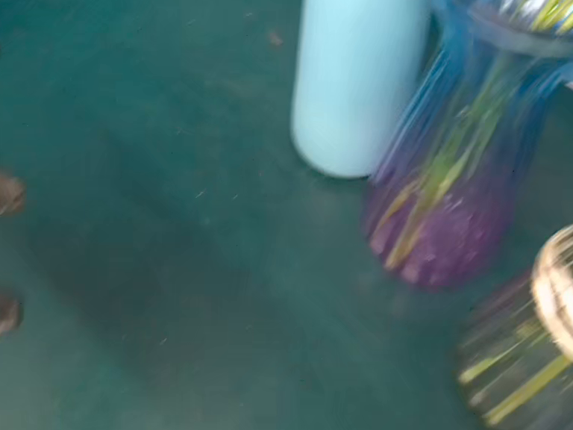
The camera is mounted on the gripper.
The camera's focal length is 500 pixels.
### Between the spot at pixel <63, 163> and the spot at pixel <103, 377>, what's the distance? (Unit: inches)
7.7 inches

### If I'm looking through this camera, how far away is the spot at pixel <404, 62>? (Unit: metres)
0.338 metres

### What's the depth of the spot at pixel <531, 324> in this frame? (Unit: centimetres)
25.8 centimetres

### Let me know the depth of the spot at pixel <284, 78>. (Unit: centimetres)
52.7 centimetres

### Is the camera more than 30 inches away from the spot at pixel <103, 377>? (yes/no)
No

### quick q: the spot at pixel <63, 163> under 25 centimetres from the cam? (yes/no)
No

